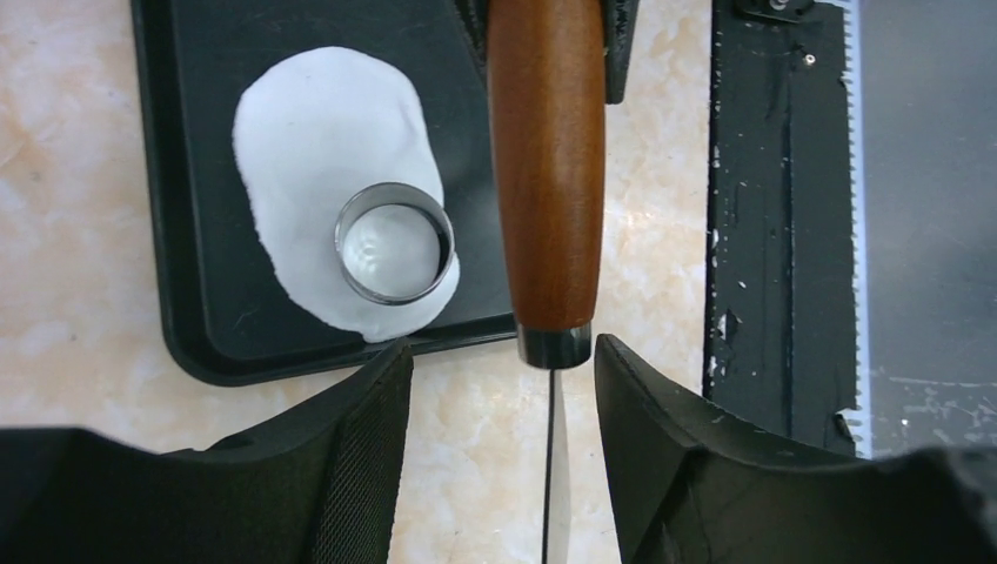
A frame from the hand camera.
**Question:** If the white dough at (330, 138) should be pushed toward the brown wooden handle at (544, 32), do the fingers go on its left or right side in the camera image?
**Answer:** Left.

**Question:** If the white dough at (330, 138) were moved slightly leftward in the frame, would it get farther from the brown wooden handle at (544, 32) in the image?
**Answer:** Yes.

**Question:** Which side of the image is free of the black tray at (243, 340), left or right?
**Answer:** Right.

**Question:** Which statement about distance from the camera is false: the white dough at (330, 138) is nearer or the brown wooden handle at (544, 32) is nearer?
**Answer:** The white dough is nearer.

